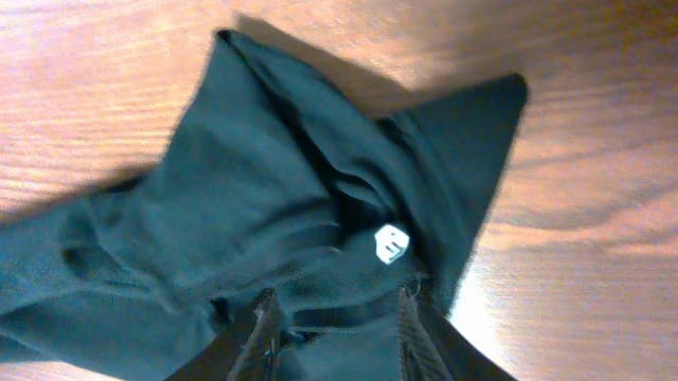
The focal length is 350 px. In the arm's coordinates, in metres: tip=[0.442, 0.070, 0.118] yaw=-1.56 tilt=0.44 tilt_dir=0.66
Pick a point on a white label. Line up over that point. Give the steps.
White label: pixel (392, 238)
Going straight down, the gripper lands at: (386, 236)
Gap right in the image ~ 0.003 m
Gap up in the image ~ -0.001 m
Image right, in the arm's axes = (cos(yaw), sin(yaw)) = (cos(-1.56), sin(-1.56)) = (0.011, -1.000)
Image up, in the arm's axes = (-sin(yaw), cos(yaw)) = (1.000, 0.011)
Move = gap right * image right + gap up * image up = 0.003 * (0.011, -1.000) + (-0.001) * (1.000, 0.011) = (-0.001, -0.003) m
Target = tip + move = (0.442, 0.070) + (-0.001, -0.003) = (0.441, 0.067) m
Length of the move = sqrt((-0.001)**2 + (-0.003)**2) = 0.003 m
Lined up before the move (within 0.02 m)? 0.003 < 0.02, so yes
